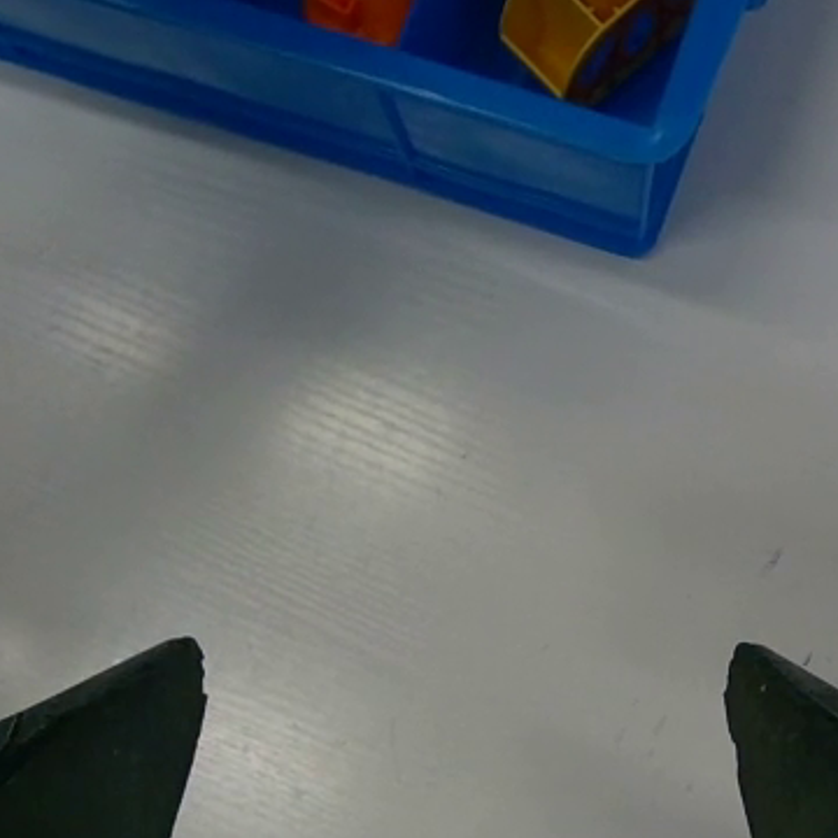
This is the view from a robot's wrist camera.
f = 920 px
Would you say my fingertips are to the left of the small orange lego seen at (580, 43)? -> Yes.
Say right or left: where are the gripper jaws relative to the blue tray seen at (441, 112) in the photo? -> Right.
